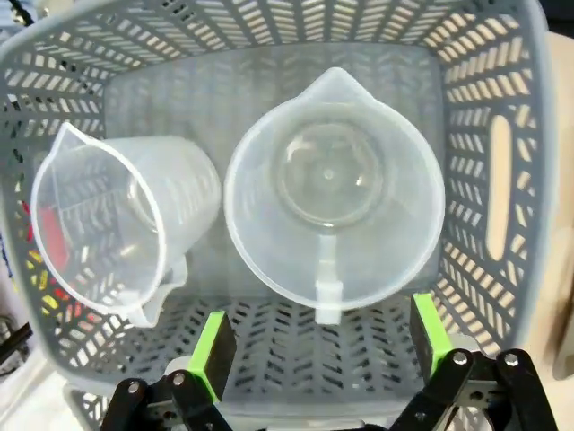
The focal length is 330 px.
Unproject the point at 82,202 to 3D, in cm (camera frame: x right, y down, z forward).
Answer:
(-13.5, -1.2, 18.2)

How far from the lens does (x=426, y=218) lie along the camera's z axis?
14.2 cm

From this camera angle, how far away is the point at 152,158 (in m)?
0.160

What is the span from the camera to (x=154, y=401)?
8.9cm

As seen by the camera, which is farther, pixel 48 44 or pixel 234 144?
pixel 234 144

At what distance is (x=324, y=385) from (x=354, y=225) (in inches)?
4.73

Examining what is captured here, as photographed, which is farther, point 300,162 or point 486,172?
point 300,162

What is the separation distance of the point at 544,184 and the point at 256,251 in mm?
142

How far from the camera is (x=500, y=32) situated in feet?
0.412

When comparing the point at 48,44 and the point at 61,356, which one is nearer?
the point at 48,44

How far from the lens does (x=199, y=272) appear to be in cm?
27.6

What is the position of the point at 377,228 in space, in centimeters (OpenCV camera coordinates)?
(5.9, 0.5, 21.5)

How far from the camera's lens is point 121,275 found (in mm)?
189

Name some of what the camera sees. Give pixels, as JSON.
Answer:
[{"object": "upright clear measuring beaker", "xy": [334, 185]}]

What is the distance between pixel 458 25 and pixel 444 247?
0.558 feet

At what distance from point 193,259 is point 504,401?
0.821 feet

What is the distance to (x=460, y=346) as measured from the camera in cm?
10.0

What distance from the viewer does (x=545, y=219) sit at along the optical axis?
12.1 cm
